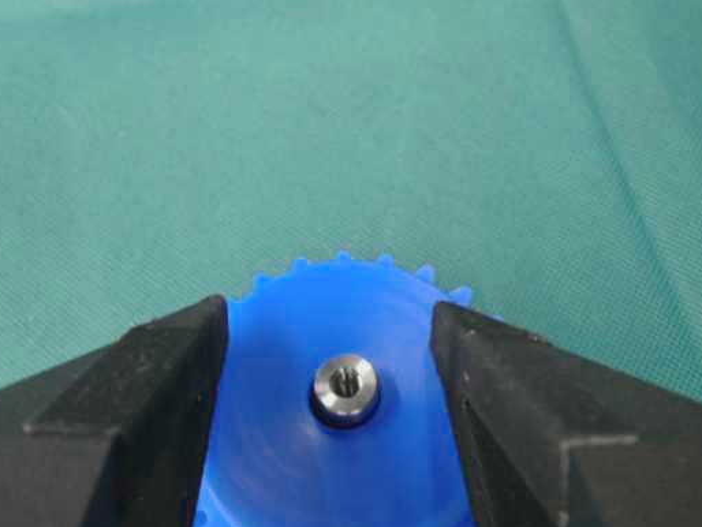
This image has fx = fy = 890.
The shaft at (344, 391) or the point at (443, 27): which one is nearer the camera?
The shaft at (344, 391).
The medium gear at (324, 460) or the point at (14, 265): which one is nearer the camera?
The medium gear at (324, 460).
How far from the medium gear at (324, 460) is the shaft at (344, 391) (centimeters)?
Approx. 1.3 centimeters.
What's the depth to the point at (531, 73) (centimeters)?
Approx. 26.2 centimeters.
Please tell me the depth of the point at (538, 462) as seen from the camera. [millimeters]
Approx. 103 millimeters.
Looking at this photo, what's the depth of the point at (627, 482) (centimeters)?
Approx. 8.9 centimeters.
